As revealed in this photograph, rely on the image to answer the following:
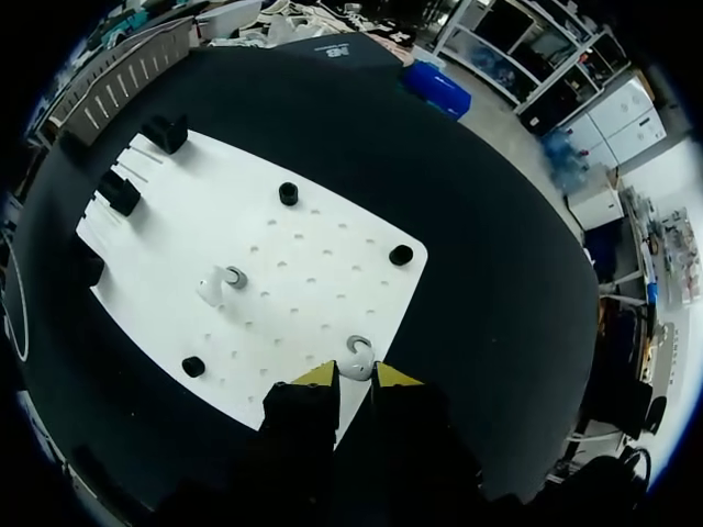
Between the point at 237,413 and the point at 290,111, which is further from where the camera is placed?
the point at 290,111

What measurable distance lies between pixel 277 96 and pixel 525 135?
9.030 ft

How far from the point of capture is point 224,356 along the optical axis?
115mm

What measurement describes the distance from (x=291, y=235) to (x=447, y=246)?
0.114 m

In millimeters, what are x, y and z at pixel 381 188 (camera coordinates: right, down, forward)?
(19, -66, 165)

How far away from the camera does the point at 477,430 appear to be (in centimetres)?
14.7

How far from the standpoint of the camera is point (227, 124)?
0.148 metres

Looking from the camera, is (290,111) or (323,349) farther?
(290,111)

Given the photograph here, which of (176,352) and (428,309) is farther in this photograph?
(428,309)

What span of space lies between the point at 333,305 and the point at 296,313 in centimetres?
2.2

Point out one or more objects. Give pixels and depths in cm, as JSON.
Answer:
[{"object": "earbud", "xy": [358, 356], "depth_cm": 13.0}, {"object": "white board", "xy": [253, 230], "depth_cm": 13.1}]

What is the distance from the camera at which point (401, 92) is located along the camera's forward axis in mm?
200

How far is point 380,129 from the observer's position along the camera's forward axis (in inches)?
7.00

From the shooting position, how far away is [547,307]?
0.623ft

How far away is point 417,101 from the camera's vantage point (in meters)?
0.202

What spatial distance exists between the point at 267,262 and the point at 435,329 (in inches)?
4.71

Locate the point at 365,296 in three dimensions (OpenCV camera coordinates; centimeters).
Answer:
(0.5, 1.3, 14.0)

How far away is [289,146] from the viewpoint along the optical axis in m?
0.155
